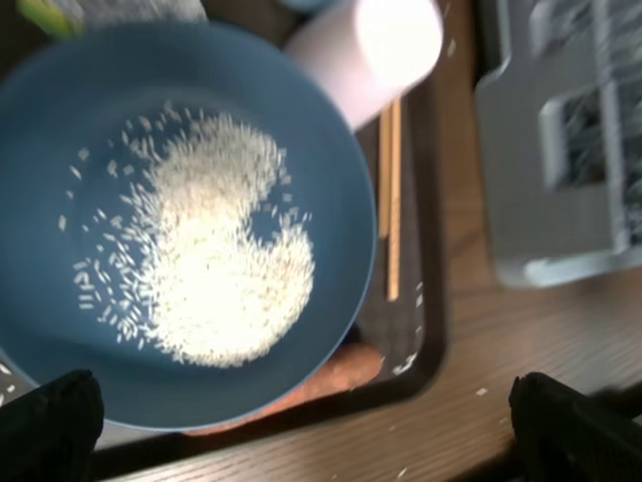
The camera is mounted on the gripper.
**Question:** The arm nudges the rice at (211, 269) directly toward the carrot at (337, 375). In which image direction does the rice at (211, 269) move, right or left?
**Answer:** right

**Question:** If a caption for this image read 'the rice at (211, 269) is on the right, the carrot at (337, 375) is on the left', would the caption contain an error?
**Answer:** yes

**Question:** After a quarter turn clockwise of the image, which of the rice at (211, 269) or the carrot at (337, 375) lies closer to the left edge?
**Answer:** the carrot

